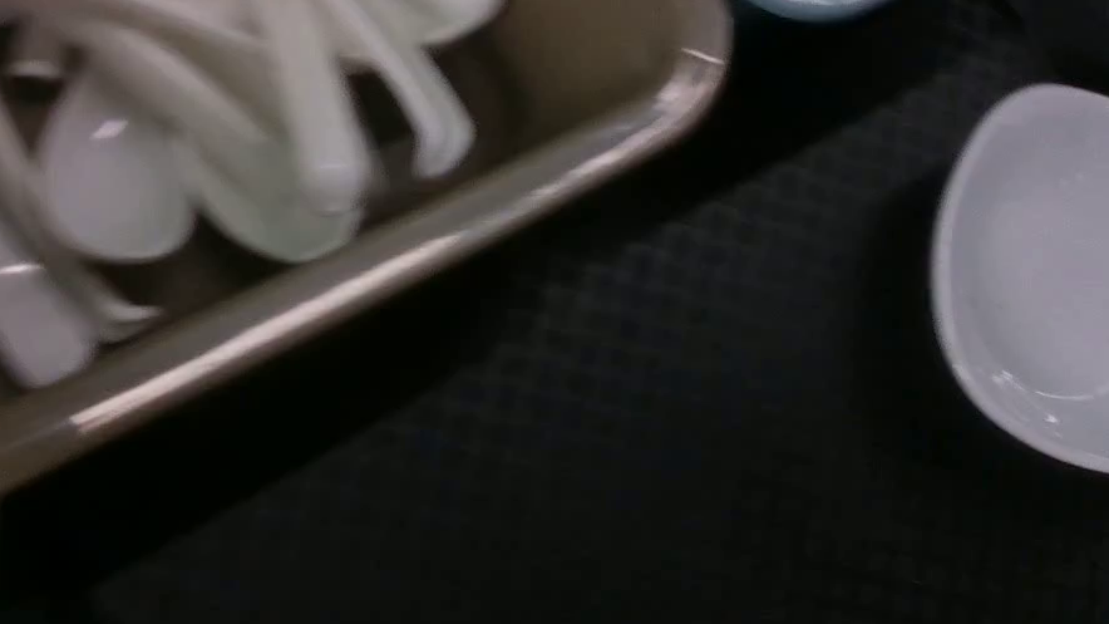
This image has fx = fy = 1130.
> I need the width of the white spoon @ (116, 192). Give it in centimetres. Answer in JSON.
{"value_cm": 3.5}
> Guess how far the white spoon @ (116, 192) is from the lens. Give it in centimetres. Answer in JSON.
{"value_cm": 31.3}
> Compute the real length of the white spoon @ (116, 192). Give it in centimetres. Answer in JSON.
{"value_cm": 5.5}
